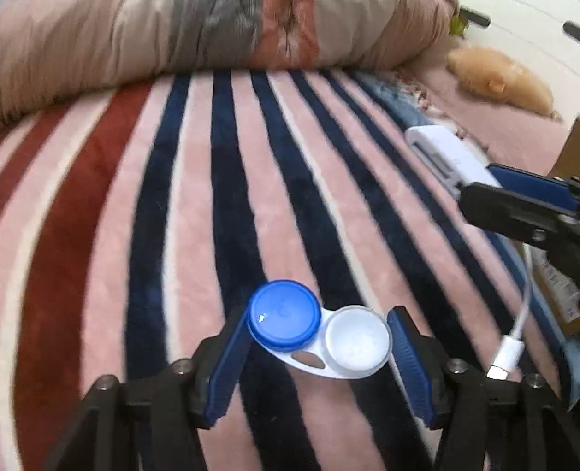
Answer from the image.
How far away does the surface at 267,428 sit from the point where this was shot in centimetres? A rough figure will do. about 13 cm
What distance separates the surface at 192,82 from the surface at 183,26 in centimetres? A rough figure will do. about 10 cm
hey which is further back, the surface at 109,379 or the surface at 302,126 the surface at 302,126
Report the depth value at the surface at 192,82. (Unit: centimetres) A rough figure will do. about 41 cm
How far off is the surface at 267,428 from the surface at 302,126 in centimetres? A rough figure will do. about 33 cm
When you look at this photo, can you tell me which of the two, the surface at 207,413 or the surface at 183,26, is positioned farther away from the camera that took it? the surface at 183,26
